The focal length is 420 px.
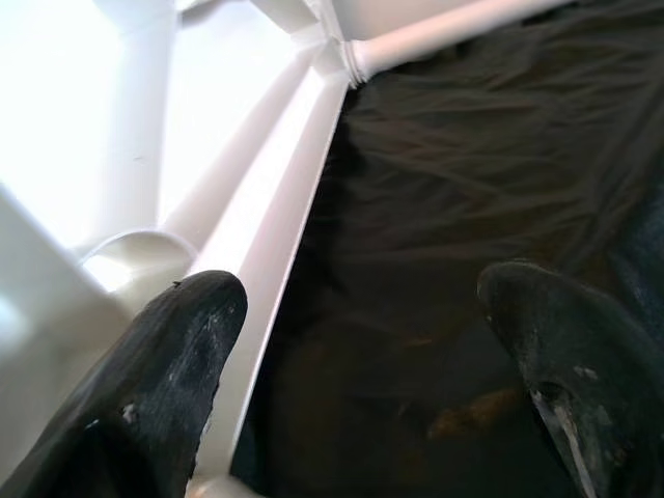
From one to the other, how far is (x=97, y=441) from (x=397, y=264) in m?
0.20

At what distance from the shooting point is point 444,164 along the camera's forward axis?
291mm

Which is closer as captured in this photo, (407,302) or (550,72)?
(407,302)

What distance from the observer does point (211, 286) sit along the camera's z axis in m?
0.09

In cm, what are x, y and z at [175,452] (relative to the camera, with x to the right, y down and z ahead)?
(-2.4, 3.2, 6.5)

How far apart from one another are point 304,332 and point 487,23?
39.4 centimetres

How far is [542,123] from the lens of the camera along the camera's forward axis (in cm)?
28.8

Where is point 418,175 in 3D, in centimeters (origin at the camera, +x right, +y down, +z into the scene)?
(6.0, -4.8, 29.1)

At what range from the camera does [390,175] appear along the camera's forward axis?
11.98 inches

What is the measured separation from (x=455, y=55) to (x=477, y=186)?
239 mm

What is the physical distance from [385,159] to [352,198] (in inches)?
1.94

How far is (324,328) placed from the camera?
0.22 m

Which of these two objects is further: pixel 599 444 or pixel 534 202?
pixel 534 202

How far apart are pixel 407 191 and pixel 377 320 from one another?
10.6 cm

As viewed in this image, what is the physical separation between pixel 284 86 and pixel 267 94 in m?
0.03

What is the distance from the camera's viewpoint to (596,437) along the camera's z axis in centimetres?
6.4

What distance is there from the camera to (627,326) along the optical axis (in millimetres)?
61

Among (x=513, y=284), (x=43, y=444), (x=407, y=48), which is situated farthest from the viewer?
(x=407, y=48)

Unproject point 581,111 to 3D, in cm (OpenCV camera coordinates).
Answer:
(16.9, -9.0, 28.4)

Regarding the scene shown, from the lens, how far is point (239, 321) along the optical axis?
9.8 cm

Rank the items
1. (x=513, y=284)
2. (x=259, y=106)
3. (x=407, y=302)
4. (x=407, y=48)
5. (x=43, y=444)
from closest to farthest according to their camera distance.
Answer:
(x=43, y=444) < (x=513, y=284) < (x=407, y=302) < (x=259, y=106) < (x=407, y=48)

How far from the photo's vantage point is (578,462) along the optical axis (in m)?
0.07

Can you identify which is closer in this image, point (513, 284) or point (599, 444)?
point (599, 444)
